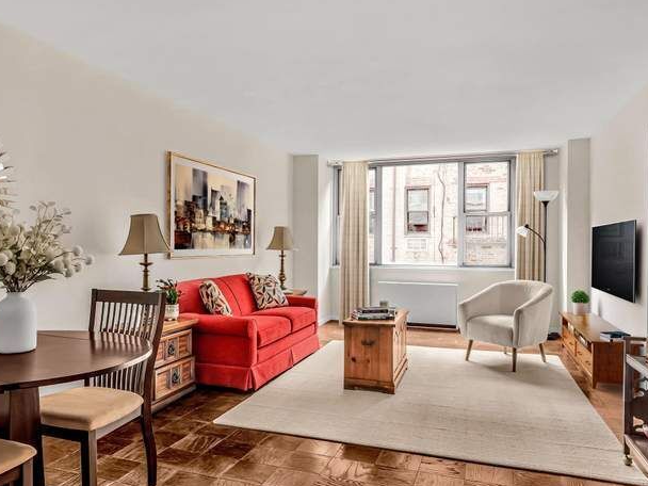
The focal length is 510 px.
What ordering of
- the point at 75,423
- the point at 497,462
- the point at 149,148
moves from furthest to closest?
the point at 149,148 → the point at 497,462 → the point at 75,423

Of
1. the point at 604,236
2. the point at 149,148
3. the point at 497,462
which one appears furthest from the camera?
the point at 604,236

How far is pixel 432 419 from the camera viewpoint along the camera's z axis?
352 cm

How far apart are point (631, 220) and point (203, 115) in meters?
3.92

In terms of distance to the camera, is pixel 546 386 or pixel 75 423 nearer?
pixel 75 423

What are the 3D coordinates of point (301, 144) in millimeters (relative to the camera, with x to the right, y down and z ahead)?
(-307, -1249, 6534)

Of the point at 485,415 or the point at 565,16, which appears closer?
the point at 565,16

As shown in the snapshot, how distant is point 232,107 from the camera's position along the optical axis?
4.78 meters

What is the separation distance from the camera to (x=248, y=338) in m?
4.01

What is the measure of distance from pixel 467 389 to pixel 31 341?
333 cm

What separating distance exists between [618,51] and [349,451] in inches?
120

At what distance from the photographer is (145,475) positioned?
255cm

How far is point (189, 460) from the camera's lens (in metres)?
2.76

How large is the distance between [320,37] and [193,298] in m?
2.46

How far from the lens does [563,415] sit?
365 centimetres

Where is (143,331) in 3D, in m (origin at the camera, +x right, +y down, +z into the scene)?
(-0.92, 0.45, 2.54)

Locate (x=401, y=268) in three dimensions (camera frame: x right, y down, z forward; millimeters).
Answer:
(1110, 370, 7598)

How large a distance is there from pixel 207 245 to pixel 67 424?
318cm

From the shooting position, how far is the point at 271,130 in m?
5.77

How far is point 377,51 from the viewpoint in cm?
342

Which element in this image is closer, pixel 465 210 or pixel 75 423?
pixel 75 423

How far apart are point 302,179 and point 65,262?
18.0 feet

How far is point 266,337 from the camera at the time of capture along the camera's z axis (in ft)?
14.1
